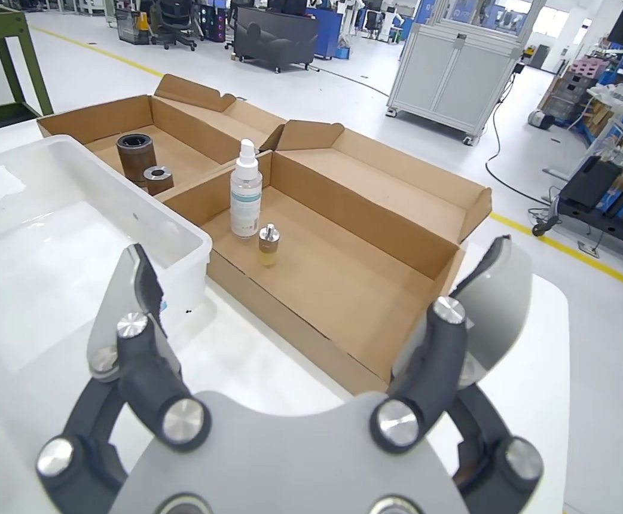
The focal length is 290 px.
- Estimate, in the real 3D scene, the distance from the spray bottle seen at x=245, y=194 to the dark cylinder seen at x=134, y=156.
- They're about 20.2 cm apart.
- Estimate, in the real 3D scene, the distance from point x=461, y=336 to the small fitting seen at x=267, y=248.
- They're about 29.5 cm apart.
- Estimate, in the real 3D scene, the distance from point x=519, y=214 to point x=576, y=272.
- They're about 50.4 cm apart.
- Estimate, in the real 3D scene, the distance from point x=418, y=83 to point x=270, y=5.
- They're about 212.5 cm apart.
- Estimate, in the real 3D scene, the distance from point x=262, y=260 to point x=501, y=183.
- They're about 246.6 cm apart.
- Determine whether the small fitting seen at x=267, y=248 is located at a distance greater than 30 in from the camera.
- No.
